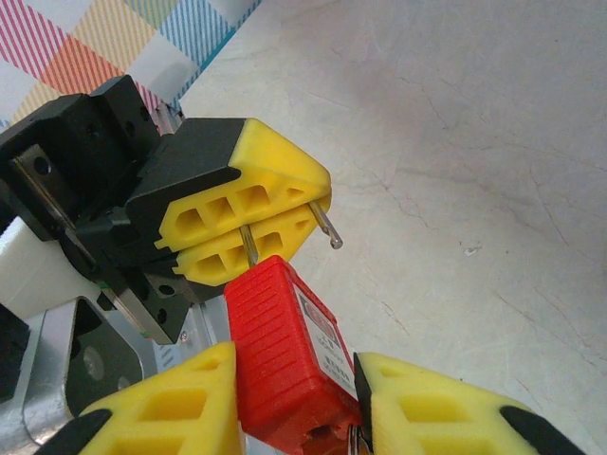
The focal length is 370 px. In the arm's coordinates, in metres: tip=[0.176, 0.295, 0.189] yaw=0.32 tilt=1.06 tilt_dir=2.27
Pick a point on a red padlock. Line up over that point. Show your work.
Red padlock: pixel (298, 405)
Spot straight below the gripper: (305, 369)
Gap right in the picture ≈ 0.009 m
Gap up in the picture ≈ -0.009 m
Picture right, in the arm's axes = (cos(yaw), sin(yaw)) = (cos(0.32), sin(0.32)) = (0.949, 0.315)
Picture up, in the arm's axes = (-sin(yaw), cos(yaw)) = (-0.315, 0.949)
Move = gap right × picture right + gap up × picture up = 0.009 × (0.949, 0.315) + (-0.009) × (-0.315, 0.949) = (0.011, -0.006) m
Goal = tip + move = (0.176, 0.295) + (0.011, -0.006) = (0.187, 0.289) m
Length of the move = √(0.011² + (-0.006)²) = 0.013 m
Lined up already (within 0.02 m)? 0.013 < 0.02, so yes
